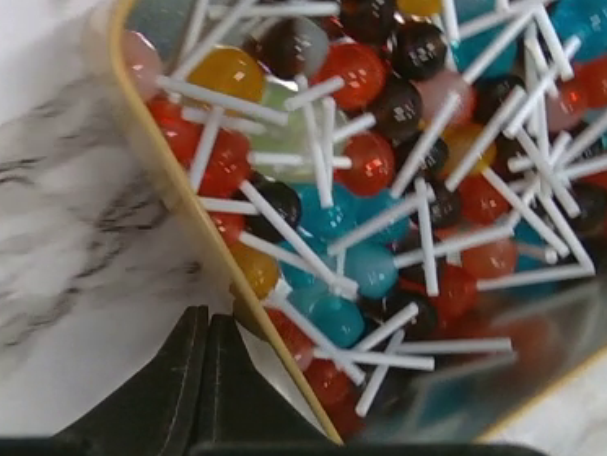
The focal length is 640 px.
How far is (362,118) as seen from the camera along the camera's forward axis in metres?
0.148

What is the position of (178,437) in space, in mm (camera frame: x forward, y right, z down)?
(77, -16, 26)

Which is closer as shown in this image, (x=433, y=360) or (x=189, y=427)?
(x=189, y=427)

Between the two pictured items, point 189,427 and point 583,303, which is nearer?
point 189,427

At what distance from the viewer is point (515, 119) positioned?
0.534 ft

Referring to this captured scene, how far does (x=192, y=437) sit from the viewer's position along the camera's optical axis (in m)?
0.079

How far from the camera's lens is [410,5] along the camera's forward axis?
150 mm

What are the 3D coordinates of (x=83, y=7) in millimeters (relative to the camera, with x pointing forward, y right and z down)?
(132, -47, -47)

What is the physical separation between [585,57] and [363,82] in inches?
2.55

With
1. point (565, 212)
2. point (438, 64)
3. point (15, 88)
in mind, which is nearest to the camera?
point (15, 88)

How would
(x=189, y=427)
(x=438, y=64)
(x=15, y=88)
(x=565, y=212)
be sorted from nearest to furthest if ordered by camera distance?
(x=189, y=427) → (x=15, y=88) → (x=438, y=64) → (x=565, y=212)

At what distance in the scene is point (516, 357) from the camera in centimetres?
16.0

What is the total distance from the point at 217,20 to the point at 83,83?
0.032m

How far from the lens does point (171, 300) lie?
15.7cm

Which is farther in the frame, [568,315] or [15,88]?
[568,315]

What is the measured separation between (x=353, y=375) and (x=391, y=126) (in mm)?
60

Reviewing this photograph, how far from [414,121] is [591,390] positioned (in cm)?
13.4

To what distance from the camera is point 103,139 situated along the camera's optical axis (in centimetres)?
14.1

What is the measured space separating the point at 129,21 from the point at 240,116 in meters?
0.031

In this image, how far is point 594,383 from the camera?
0.228 meters

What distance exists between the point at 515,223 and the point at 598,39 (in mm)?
50

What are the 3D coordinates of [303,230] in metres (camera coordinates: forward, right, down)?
(0.152, 0.000, 0.001)

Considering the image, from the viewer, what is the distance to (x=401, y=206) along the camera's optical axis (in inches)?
6.20
